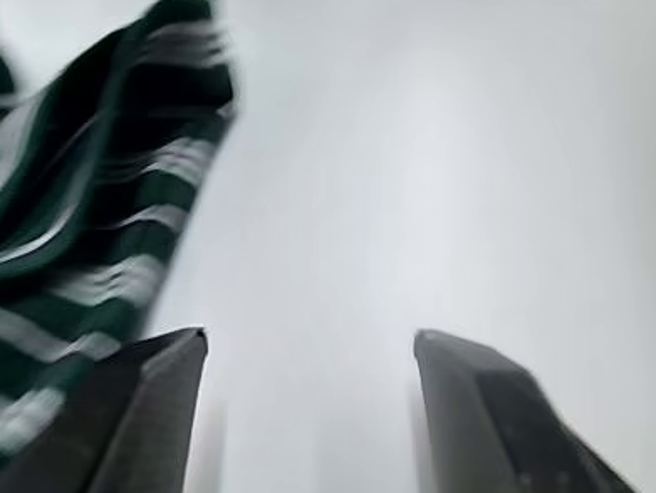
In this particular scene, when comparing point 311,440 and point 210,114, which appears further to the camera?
point 210,114

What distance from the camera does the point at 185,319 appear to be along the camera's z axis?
0.130m

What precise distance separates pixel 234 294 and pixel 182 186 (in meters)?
0.038

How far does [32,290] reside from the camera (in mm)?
131

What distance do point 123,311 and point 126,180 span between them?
0.139 feet

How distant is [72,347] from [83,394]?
62mm

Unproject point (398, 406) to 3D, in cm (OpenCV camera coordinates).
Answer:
(1.6, 3.8, 11.7)

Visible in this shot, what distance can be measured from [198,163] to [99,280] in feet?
0.151

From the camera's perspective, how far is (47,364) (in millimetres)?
117

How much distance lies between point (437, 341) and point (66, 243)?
103mm

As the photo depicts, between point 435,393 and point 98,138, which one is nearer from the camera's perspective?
point 435,393

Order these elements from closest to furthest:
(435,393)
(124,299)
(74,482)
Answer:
(74,482), (435,393), (124,299)

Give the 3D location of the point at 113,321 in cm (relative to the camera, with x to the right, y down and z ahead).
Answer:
(-5.5, 1.9, 12.6)

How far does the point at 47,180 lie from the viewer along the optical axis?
0.480 feet

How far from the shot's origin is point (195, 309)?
0.430 ft

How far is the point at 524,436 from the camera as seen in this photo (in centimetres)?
6.2

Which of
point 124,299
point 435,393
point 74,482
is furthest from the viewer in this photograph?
point 124,299

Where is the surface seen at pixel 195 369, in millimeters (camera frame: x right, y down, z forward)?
(-25, 23, 92)

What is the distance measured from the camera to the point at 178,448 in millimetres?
82

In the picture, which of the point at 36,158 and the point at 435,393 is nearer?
the point at 435,393

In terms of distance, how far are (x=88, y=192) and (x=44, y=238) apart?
0.059 feet

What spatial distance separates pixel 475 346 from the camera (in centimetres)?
8.4

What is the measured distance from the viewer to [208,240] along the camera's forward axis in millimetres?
142
